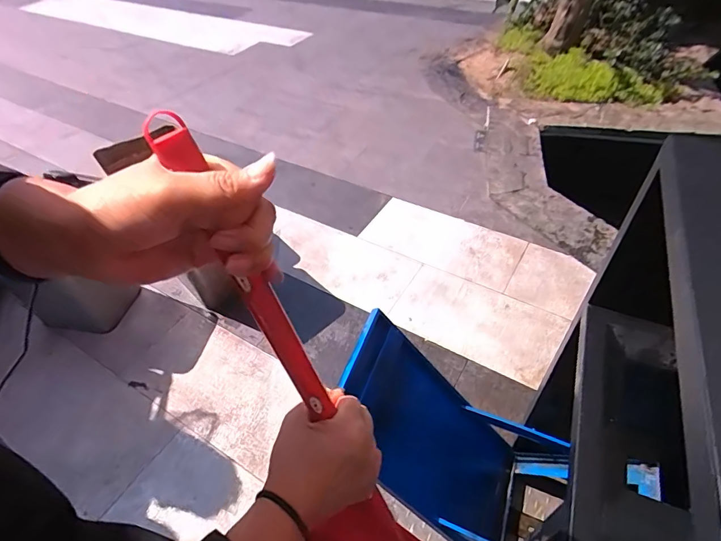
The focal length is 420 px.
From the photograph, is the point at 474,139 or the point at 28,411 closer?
the point at 28,411

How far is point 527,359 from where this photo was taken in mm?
1288

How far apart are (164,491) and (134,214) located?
1.081 m

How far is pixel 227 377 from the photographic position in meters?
1.277

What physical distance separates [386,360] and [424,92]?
6.832 ft

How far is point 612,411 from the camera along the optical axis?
2.952 feet

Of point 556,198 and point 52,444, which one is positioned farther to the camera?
point 556,198

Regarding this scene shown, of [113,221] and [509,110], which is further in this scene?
[509,110]

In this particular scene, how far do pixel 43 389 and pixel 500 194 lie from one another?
1.739 meters

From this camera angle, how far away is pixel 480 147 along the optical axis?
2.146 meters

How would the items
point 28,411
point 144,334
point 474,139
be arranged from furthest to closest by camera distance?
1. point 474,139
2. point 144,334
3. point 28,411

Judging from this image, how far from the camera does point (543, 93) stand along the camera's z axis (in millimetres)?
2423

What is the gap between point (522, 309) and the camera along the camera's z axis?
1.420 meters

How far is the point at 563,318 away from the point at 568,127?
1344 mm

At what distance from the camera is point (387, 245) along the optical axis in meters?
1.691

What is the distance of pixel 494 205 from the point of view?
1.751m

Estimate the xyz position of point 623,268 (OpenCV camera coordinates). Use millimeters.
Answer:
(373, -3, 598)

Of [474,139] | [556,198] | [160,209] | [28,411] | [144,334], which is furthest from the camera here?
[474,139]

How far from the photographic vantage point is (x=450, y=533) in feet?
2.661

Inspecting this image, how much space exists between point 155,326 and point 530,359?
3.999ft

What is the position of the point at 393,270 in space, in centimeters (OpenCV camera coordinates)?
(11.6, -0.1, 149.7)

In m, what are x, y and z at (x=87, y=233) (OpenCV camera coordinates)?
(-0.153, -0.020, 0.236)

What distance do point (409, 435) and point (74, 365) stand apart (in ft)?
3.563
